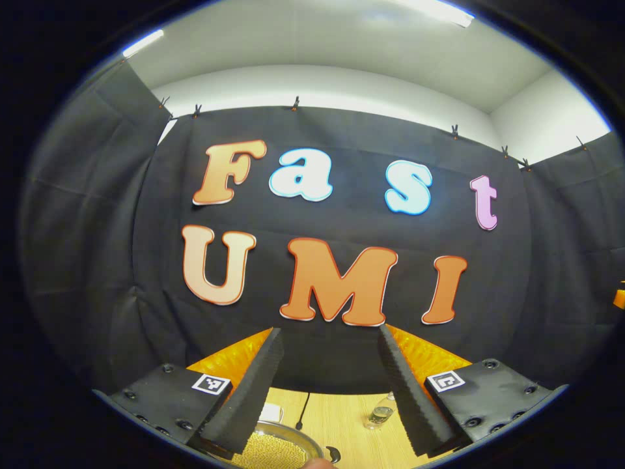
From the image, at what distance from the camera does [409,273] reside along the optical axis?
41.7 centimetres

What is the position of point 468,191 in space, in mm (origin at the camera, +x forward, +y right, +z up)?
(424, 413, 134)

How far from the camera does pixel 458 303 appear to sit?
0.40 meters

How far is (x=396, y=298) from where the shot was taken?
413 mm

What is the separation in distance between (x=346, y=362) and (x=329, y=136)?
64.0cm

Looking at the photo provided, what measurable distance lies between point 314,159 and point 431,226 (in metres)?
0.33

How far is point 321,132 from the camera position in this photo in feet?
1.53

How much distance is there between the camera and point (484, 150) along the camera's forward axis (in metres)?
0.41

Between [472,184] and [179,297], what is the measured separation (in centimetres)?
87.2

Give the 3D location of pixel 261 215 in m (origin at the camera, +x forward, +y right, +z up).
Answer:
(0.455, -0.116, 0.049)

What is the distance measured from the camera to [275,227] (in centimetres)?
45.1

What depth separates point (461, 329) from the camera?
0.39 m

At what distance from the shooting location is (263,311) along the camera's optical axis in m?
0.44

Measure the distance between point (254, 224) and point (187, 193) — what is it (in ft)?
0.75

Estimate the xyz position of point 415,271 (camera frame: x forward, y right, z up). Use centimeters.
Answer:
(41.6, 23.1, -9.6)

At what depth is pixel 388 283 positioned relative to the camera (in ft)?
1.37

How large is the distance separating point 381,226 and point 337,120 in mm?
326

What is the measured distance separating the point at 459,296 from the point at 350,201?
39.0 centimetres
